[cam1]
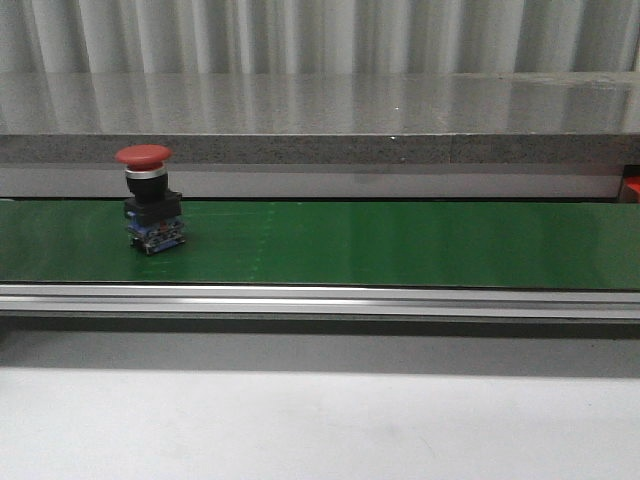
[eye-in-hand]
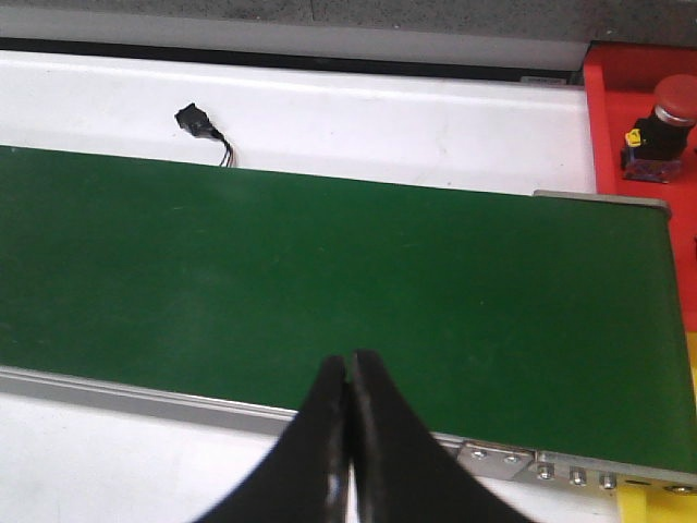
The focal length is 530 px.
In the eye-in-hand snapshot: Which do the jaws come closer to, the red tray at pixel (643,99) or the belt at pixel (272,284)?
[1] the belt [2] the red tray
1
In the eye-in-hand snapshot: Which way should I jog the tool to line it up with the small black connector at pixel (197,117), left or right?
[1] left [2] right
1
